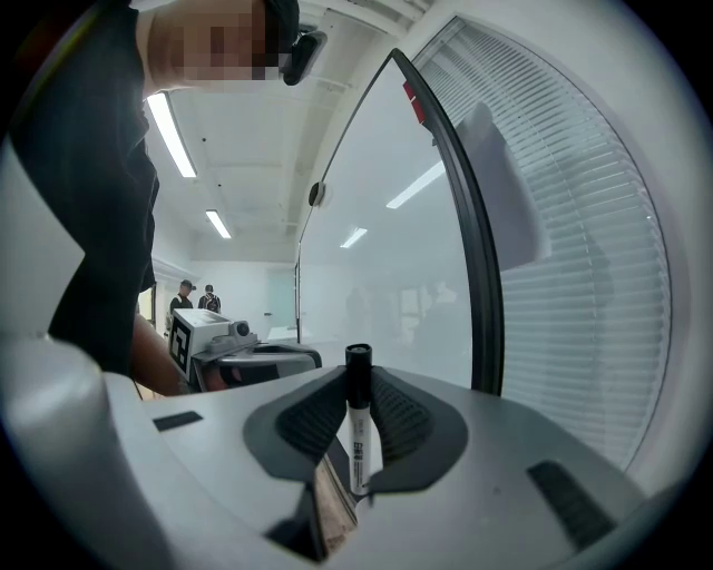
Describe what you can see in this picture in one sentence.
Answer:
A gripper with dark textured jaws holds a black-capped marker near a whiteboard in a bright white room, with a person in dark clothing close by on the left, two more people in the background and window blinds on the right.
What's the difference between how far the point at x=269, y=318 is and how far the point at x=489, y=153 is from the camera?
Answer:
409.9 centimeters.
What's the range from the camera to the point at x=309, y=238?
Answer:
83.2 centimeters.
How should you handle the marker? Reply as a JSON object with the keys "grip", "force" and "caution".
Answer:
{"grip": "hold it around the barrel between both jaws", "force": "gentle but firm enough to stop it slipping", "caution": "keep the cap on until it is time to write, and avoid knocking the tip"}
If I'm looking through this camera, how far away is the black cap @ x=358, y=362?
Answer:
10.6 centimeters.
